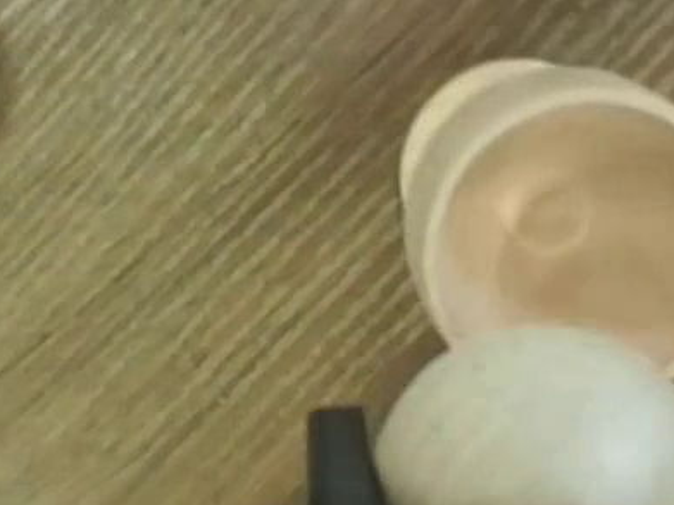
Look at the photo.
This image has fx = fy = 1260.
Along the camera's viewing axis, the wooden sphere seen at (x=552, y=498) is 137mm out.
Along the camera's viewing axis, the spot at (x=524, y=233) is 191mm out.
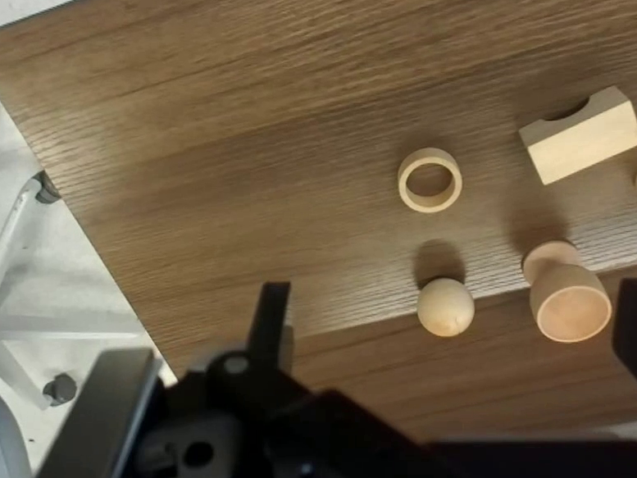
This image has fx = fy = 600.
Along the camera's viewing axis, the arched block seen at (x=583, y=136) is 344mm out.
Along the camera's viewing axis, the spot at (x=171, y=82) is 382mm out.
